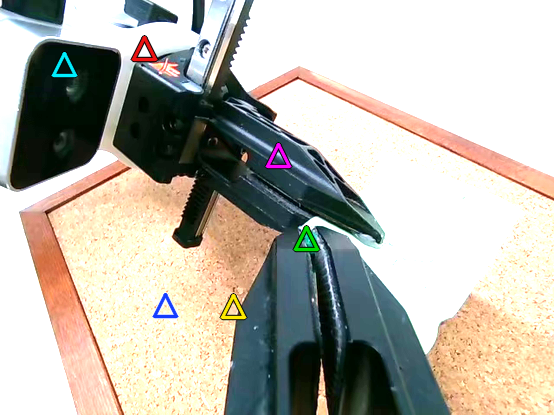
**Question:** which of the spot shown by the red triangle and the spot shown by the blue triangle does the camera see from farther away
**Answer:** The spot shown by the blue triangle

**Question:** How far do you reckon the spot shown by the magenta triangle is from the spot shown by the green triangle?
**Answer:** 3.8 centimeters

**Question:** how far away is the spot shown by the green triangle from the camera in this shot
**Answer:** 9.4 centimeters

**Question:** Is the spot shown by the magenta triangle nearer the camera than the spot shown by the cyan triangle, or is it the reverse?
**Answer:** The spot shown by the cyan triangle

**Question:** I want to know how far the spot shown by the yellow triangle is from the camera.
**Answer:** 18.6 centimeters

